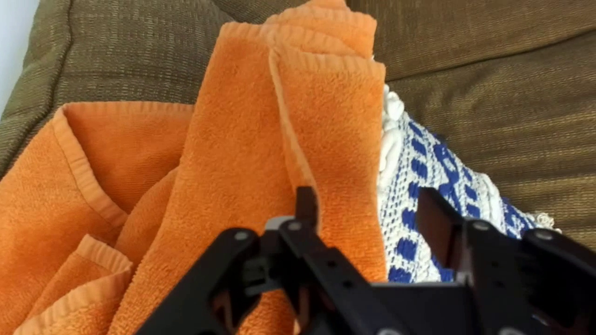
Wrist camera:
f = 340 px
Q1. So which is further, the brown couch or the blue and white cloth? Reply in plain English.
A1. The brown couch.

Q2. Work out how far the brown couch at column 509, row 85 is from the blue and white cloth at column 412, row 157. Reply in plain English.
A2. Roughly 39.5 centimetres.

